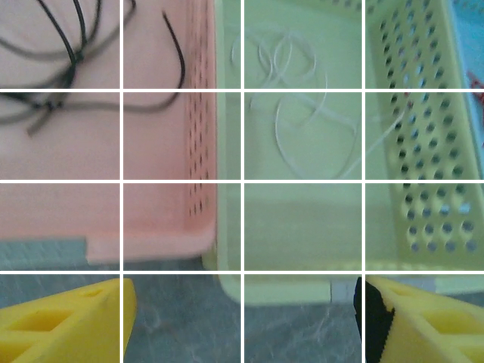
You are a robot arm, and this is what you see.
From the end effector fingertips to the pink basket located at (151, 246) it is sixty-five millimetres.
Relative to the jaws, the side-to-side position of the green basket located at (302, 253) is fifty-two millimetres to the right.
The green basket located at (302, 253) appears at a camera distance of two hundred fifty-three millimetres.
